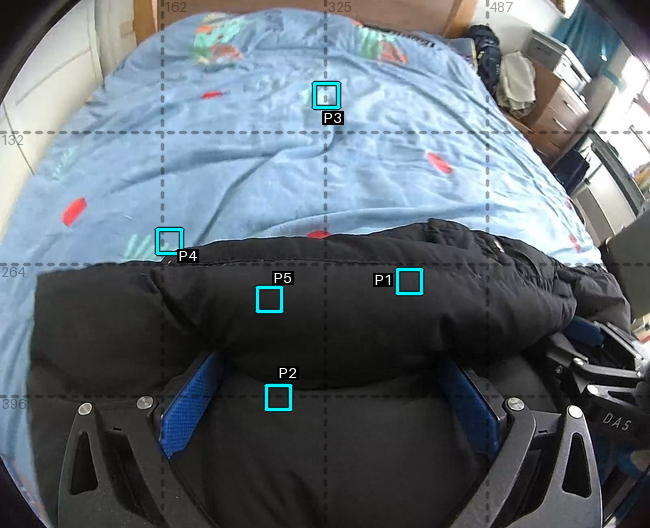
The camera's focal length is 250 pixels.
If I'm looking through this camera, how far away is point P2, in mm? About 100 mm.
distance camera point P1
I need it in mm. I'd estimate 95 mm.
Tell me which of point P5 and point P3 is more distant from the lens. Point P3 is the farther one.
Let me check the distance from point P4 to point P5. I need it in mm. About 163 mm apart.
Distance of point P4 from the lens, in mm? It's 190 mm away.
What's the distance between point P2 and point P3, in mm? Straight line: 455 mm.
